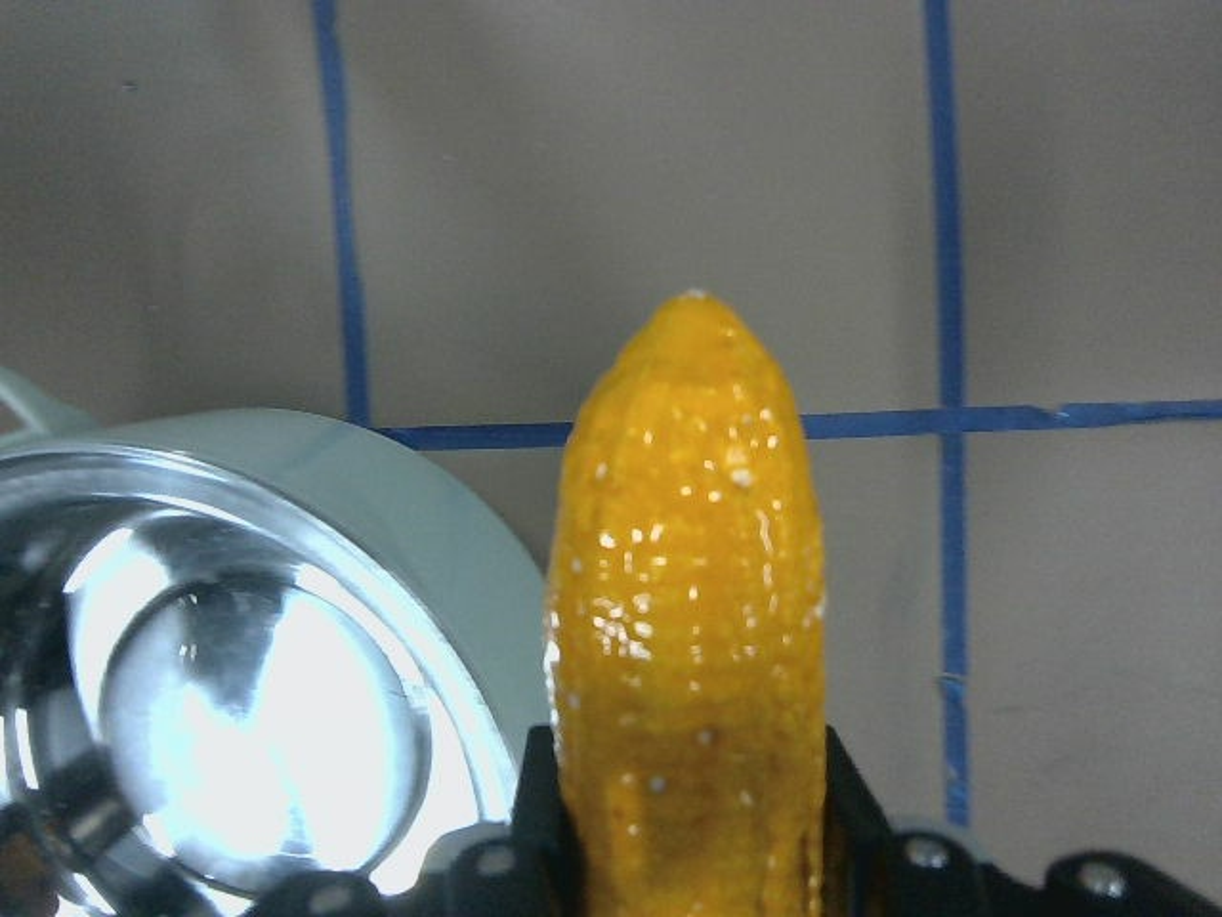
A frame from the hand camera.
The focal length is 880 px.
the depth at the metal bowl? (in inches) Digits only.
12.4

